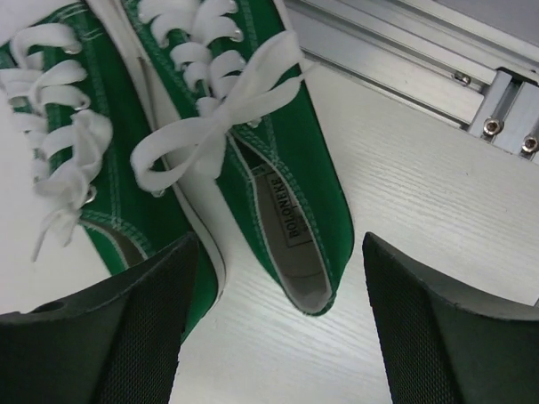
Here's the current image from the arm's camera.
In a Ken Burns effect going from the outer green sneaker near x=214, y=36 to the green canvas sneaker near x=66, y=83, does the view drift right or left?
Left.

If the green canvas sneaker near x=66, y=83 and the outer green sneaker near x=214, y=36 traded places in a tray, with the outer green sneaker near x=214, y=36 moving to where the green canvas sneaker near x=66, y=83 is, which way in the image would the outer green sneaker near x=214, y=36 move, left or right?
Left.

